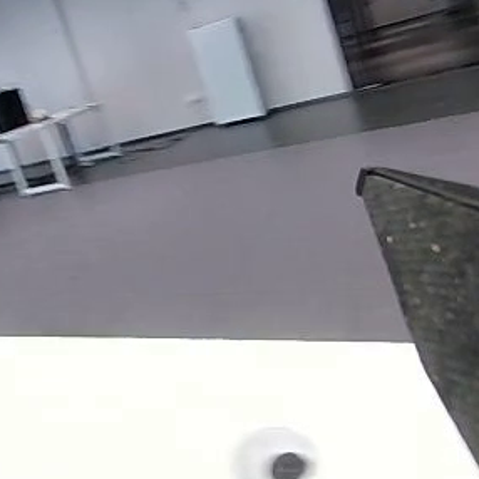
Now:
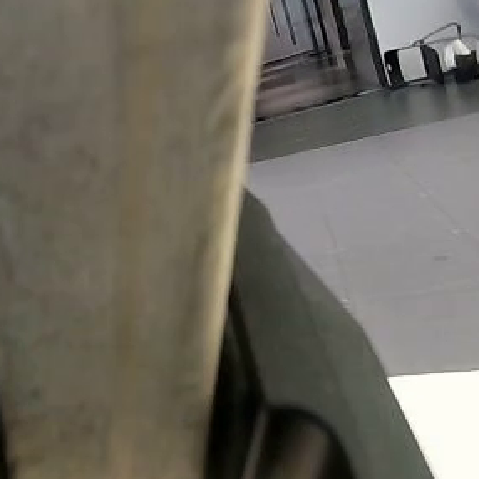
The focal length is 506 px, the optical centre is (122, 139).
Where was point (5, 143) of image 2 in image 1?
moved
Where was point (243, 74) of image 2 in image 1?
moved
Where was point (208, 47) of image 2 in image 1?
moved
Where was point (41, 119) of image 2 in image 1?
out of view
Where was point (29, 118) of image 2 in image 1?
moved
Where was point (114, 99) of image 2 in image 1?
out of view
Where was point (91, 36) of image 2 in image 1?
out of view
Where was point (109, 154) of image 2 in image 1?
out of view
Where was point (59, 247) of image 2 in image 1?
out of view
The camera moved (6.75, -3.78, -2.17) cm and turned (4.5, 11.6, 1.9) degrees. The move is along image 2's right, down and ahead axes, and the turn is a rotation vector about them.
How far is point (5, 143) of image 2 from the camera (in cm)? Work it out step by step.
In image 1: it moved, so can't triangulate
Depth by eye ≈ 5.5 cm
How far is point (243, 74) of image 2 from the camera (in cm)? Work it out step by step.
In image 1: it moved, so can't triangulate
Depth by eye ≈ 5.6 cm
